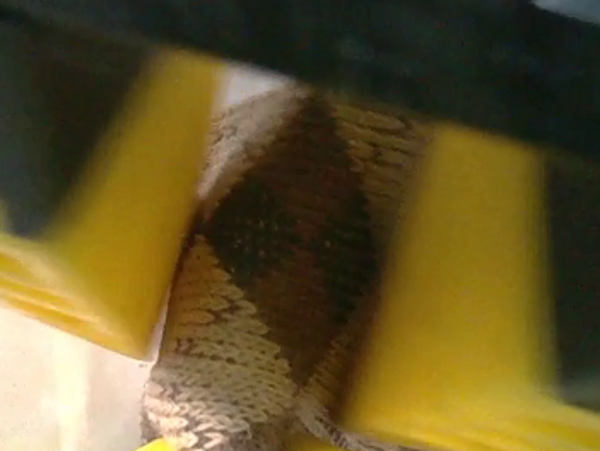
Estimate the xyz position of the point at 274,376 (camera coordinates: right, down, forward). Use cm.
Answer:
(-0.3, 1.7, 7.5)

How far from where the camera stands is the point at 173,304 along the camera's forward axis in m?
0.085

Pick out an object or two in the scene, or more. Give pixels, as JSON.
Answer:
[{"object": "snake", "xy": [291, 231]}]

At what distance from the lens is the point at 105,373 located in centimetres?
11.0

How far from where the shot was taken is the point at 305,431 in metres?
0.088

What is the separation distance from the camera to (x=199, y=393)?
0.076m

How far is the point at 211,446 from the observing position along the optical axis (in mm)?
79

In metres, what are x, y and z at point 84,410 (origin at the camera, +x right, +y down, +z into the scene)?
(-0.035, 0.031, 0.107)

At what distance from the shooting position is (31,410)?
103mm

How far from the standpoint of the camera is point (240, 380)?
0.075 metres

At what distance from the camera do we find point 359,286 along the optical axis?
9.4 centimetres
